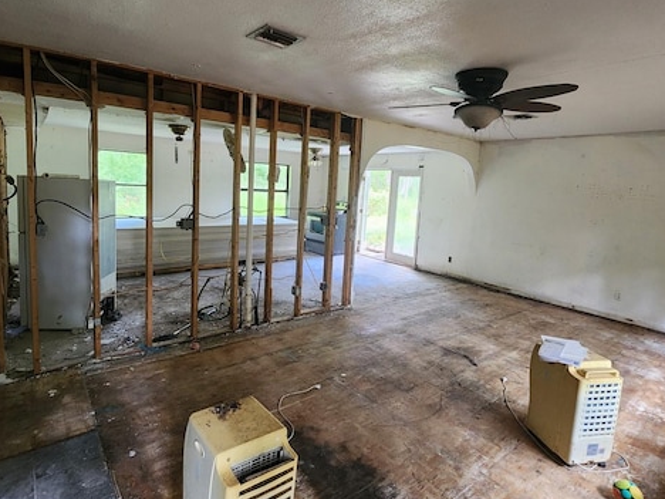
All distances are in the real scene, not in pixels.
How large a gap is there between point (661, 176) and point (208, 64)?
553 centimetres

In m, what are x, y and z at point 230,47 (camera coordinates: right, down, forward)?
(-0.70, -1.38, 2.40)

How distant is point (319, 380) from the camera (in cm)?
324

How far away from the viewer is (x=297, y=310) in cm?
461

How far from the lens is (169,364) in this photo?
10.9 ft

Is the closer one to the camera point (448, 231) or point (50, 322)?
point (50, 322)

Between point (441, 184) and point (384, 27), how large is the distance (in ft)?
17.7

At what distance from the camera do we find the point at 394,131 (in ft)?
16.8

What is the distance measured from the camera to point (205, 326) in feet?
13.6

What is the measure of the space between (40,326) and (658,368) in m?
6.18

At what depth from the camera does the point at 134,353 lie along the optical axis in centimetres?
341

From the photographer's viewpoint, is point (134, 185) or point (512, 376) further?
point (134, 185)

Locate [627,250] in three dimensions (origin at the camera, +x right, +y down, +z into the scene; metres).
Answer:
(3.89, -0.01, 5.17)

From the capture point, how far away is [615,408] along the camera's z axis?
96.2 inches

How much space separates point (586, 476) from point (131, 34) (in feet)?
12.8

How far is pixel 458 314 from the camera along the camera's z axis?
5.13 metres

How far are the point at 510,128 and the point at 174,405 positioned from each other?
514cm

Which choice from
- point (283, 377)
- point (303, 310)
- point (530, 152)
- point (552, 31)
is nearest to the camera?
point (552, 31)

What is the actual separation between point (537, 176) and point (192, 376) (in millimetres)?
5596

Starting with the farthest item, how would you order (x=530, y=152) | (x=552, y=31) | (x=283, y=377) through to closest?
(x=530, y=152) > (x=283, y=377) > (x=552, y=31)

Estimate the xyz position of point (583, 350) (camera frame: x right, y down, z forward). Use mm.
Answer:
(1641, 648, 2611)

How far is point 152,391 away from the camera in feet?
9.52
